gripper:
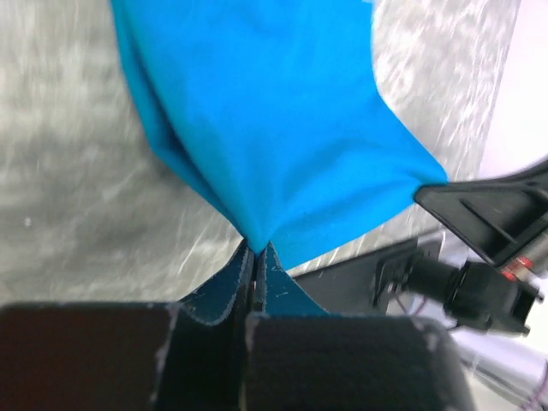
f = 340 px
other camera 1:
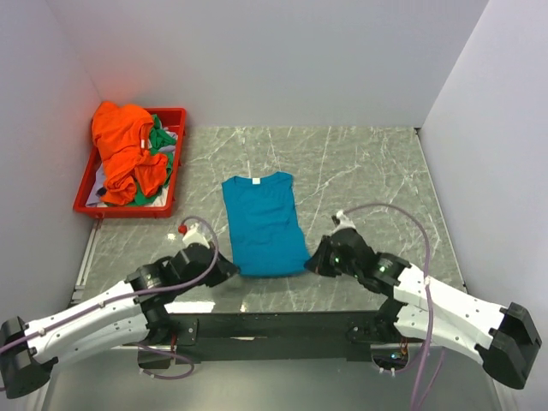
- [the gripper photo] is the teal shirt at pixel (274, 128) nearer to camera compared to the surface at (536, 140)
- yes
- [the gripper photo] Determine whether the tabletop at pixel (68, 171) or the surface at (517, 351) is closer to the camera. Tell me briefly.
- The tabletop at pixel (68, 171), by the look of it.
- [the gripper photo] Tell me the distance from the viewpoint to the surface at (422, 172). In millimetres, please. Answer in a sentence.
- The depth is 260 millimeters.
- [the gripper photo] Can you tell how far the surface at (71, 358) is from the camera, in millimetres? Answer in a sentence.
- I'd estimate 31 millimeters.
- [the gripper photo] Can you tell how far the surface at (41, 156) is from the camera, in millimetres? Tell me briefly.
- About 165 millimeters.
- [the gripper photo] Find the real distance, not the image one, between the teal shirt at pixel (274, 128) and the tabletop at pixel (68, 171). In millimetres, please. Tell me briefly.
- roughly 136 millimeters
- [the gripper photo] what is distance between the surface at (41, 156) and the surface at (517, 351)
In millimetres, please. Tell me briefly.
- Around 835 millimeters, point to point.
